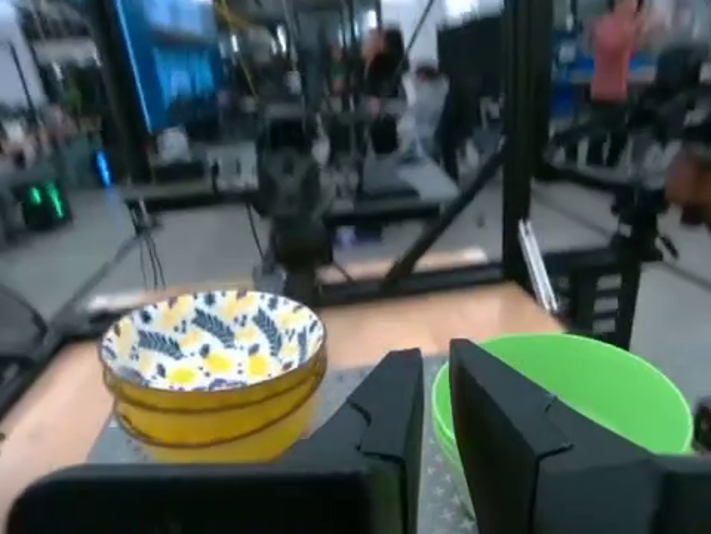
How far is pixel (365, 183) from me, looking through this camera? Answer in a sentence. The camera is separated from pixel (365, 183) by 1.196 meters.
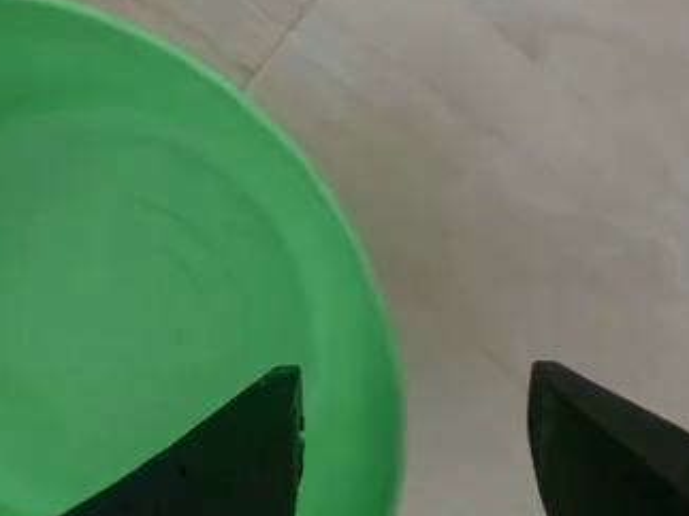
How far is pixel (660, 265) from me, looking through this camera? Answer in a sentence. The camera is separated from pixel (660, 265) by 0.131 meters.
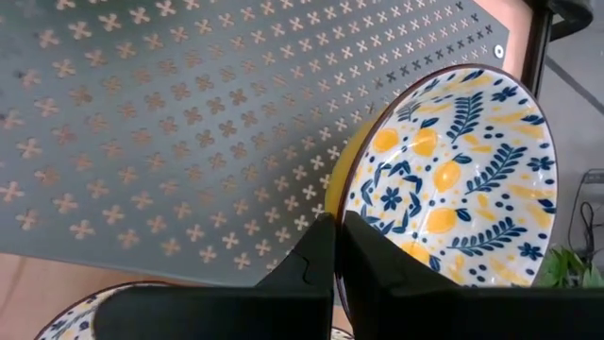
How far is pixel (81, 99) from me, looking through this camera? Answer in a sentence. The camera is separated from pixel (81, 99) by 0.121 meters.
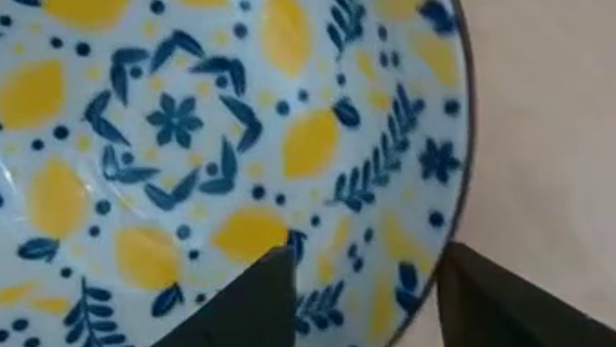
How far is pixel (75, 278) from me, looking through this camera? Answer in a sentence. The camera is separated from pixel (75, 278) by 0.133 meters.
